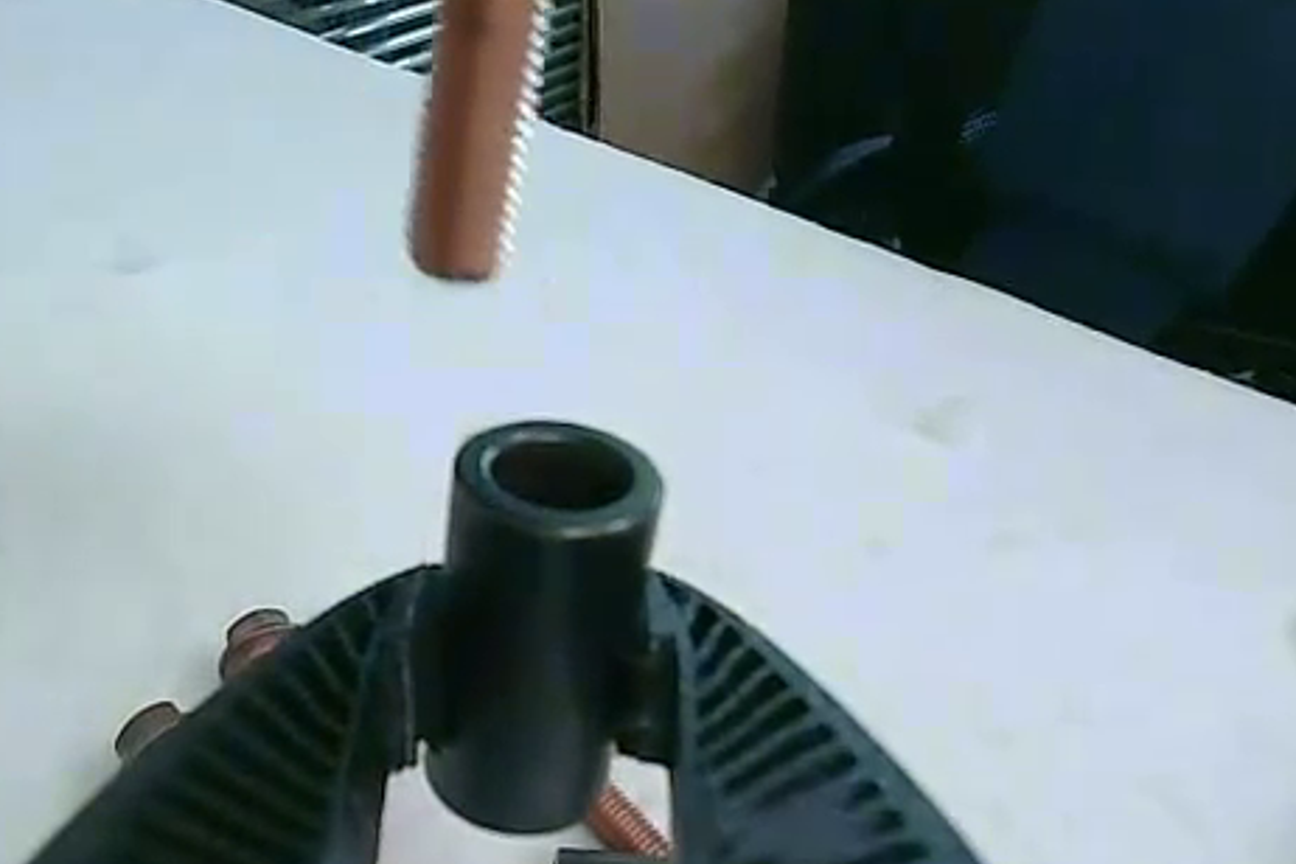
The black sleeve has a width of 2.0 centimeters.
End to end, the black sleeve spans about 4.2 centimeters.
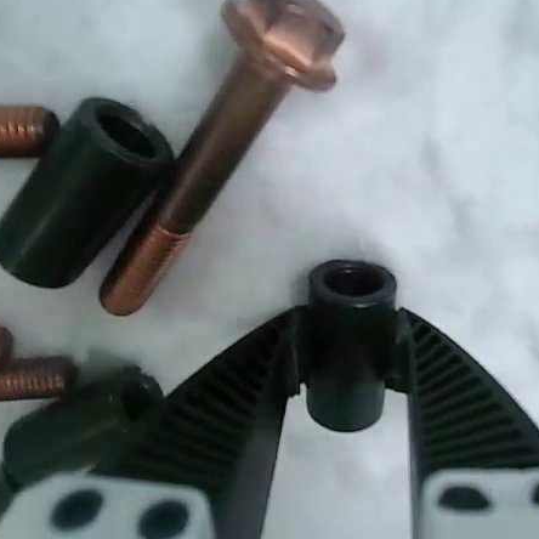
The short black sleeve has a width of 1.9 centimeters.
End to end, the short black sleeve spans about 4.1 centimeters.
